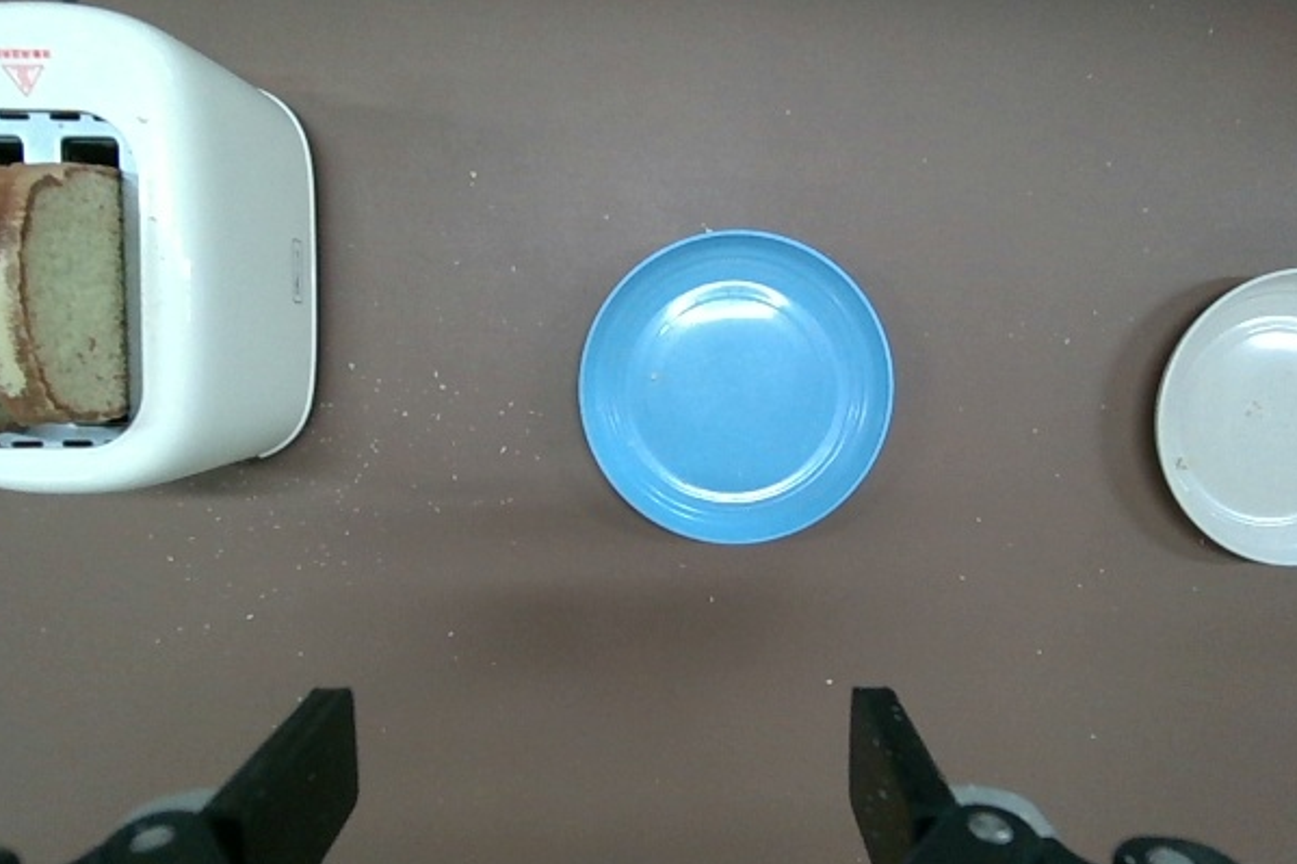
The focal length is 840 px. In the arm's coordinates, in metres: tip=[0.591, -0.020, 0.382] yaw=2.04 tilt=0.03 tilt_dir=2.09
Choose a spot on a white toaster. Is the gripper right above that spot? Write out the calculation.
White toaster: pixel (61, 81)
Spot straight below the gripper: (624, 435)
Offset right in the picture ≈ -0.241 m
Offset up in the picture ≈ 0.185 m
Picture right, in the arm's axes = (cos(yaw), sin(yaw)) = (cos(2.04), sin(2.04)) = (-0.452, 0.892)
Picture up, in the arm's axes = (-sin(yaw), cos(yaw)) = (-0.892, -0.452)
Move = offset right × picture right + offset up × picture up = -0.241 × (-0.452, 0.892) + 0.185 × (-0.892, -0.452) = (-0.056, -0.299) m
Target = tip + move = (0.591, -0.020) + (-0.056, -0.299) = (0.535, -0.319) m
Distance to move = √((-0.056)² + (-0.299)²) = 0.304 m
Lined up (within 0.02 m)? 0.304 ≥ 0.02, so no
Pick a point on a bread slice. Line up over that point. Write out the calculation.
Bread slice: pixel (48, 293)
Spot straight below the gripper: (624, 435)
Offset right in the picture ≈ -0.216 m
Offset up in the picture ≈ 0.091 m
Picture right, in the arm's axes = (cos(yaw), sin(yaw)) = (cos(2.04), sin(2.04)) = (-0.452, 0.892)
Picture up, in the arm's axes = (-sin(yaw), cos(yaw)) = (-0.892, -0.452)
Move = offset right × picture right + offset up × picture up = -0.216 × (-0.452, 0.892) + 0.091 × (-0.892, -0.452) = (0.016, -0.234) m
Target = tip + move = (0.591, -0.020) + (0.016, -0.234) = (0.607, -0.254) m
Distance to move = √(0.016² + (-0.234)²) = 0.235 m
Lined up to begin with (within 0.02 m)? 0.235 ≥ 0.02, so no
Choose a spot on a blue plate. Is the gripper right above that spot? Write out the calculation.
Blue plate: pixel (735, 369)
Spot straight below the gripper: (624, 435)
Offset right in the picture ≈ 0.073 m
Offset up in the picture ≈ 0.040 m
Picture right, in the arm's axes = (cos(yaw), sin(yaw)) = (cos(2.04), sin(2.04)) = (-0.452, 0.892)
Picture up, in the arm's axes = (-sin(yaw), cos(yaw)) = (-0.892, -0.452)
Move = offset right × picture right + offset up × picture up = 0.073 × (-0.452, 0.892) + 0.040 × (-0.892, -0.452) = (-0.069, 0.047) m
Target = tip + move = (0.591, -0.020) + (-0.069, 0.047) = (0.522, 0.027) m
Distance to move = √((-0.069)² + 0.047²) = 0.083 m
Lined up (within 0.02 m)? 0.083 ≥ 0.02, so no
